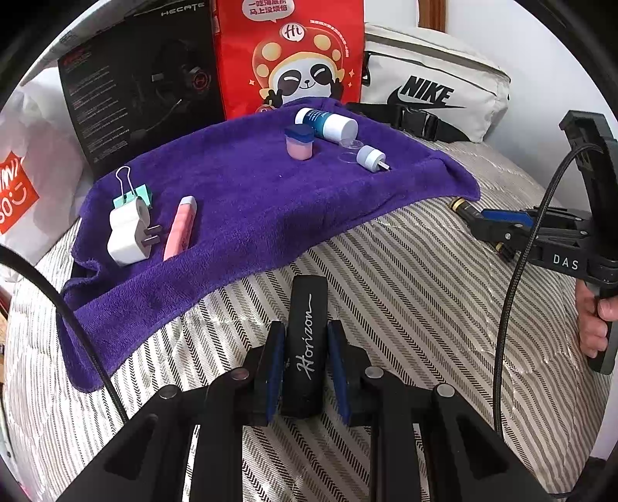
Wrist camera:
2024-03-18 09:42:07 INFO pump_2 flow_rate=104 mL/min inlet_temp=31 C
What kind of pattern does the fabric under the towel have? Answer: Stripes.
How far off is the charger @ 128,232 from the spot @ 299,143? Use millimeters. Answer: 176
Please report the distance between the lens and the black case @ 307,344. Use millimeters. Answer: 113
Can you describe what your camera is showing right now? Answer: I see my gripper around a black case marked Horizon on a striped fabric, with a purple towel holding small items, a white Nike bag and a red bag behind it, and another gripper held by a hand on the right.
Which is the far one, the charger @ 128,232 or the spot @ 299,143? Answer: spot @ 299,143
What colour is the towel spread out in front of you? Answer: Purple.
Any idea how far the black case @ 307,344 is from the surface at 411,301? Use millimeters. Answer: 71
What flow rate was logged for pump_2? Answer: The flow rate logged for pump_2 was 104 mL/min.
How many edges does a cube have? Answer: A cube has 12 edges.
